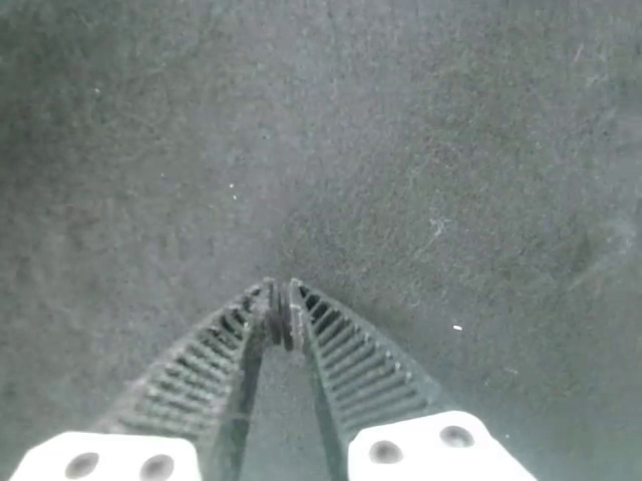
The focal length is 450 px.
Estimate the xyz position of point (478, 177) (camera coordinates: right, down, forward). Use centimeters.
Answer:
(4.7, -1.6, 13.1)

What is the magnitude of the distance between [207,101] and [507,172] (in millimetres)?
86

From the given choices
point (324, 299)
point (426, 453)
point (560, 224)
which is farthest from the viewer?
point (560, 224)

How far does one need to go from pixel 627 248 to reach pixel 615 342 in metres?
0.029

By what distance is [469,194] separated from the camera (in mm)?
131

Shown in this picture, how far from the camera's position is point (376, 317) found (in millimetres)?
132

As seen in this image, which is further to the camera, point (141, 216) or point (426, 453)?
point (141, 216)

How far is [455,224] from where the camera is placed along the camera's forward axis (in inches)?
5.18

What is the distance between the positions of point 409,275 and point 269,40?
75mm

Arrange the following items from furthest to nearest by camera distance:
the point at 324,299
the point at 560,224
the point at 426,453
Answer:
the point at 560,224 → the point at 324,299 → the point at 426,453

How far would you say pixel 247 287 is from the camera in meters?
0.127

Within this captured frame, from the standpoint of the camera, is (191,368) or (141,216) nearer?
(191,368)

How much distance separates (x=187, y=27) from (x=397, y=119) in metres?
0.061

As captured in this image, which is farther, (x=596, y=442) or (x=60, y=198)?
(x=596, y=442)

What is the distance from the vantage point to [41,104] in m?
0.117

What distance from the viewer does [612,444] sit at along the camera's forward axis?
145mm

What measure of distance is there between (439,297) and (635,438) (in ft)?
0.271

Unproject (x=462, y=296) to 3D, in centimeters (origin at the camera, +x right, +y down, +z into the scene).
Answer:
(4.3, 1.8, 13.4)

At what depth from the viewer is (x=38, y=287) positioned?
0.122m

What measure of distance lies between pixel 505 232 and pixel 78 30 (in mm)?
127

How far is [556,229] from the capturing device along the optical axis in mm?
135

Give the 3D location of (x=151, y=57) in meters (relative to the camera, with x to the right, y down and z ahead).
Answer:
(-0.042, -0.045, 0.118)

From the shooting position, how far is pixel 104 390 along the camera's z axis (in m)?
0.126
